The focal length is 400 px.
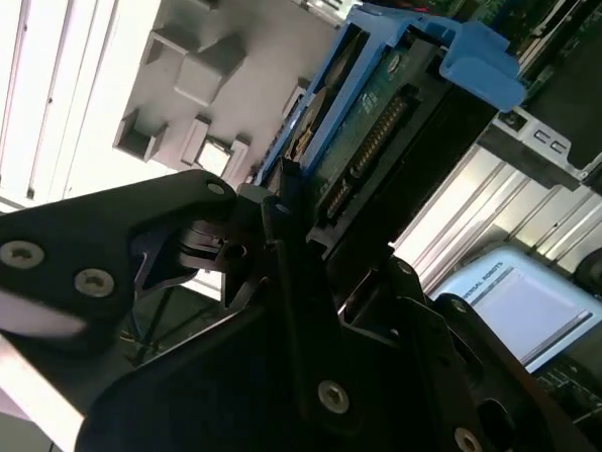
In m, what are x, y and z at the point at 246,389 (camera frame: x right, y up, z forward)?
(-0.009, -0.027, 0.066)

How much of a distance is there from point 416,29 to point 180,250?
9.0cm

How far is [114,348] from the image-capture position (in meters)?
0.069

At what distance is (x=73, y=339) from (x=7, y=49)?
0.474 metres

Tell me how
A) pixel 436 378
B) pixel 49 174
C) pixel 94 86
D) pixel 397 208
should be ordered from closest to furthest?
pixel 436 378, pixel 397 208, pixel 94 86, pixel 49 174

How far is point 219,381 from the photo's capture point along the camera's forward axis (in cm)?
6.5

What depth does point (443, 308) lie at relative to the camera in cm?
11.9

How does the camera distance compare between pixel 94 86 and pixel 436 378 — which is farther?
pixel 94 86

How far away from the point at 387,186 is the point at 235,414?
0.228ft

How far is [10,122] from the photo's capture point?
44.3 cm

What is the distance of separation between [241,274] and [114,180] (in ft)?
1.405

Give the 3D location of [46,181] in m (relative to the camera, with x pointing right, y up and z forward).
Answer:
(-0.310, 0.054, 0.481)

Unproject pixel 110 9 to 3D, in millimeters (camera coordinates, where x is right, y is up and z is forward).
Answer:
(-185, 211, 383)

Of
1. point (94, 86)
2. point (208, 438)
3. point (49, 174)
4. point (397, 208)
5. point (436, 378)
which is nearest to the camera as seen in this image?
point (208, 438)

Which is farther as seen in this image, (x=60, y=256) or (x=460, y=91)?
(x=460, y=91)

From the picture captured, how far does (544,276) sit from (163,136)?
19.44 inches

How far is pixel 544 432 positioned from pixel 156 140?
0.404 meters

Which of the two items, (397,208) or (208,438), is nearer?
(208,438)

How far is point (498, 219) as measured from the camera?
50.4 cm

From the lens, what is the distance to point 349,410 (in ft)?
0.210

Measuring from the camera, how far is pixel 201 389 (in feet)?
0.205

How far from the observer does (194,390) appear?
0.062 metres

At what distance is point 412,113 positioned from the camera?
10.2cm
